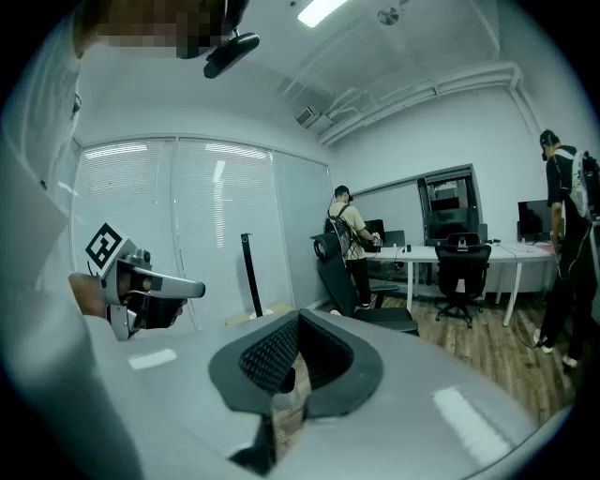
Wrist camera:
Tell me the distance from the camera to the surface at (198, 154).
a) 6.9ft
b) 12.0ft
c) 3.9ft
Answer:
c
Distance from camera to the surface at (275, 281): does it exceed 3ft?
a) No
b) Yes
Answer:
b
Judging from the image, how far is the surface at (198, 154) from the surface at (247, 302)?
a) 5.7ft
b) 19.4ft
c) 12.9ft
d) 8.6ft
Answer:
a
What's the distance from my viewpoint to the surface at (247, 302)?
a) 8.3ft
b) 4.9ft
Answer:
b
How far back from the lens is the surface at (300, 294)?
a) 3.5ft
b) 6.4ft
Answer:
b
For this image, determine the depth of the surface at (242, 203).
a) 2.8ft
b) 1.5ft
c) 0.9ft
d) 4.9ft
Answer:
d
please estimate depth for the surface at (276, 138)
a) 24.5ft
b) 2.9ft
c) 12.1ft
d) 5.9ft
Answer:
d
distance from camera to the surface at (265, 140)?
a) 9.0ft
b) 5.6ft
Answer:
b
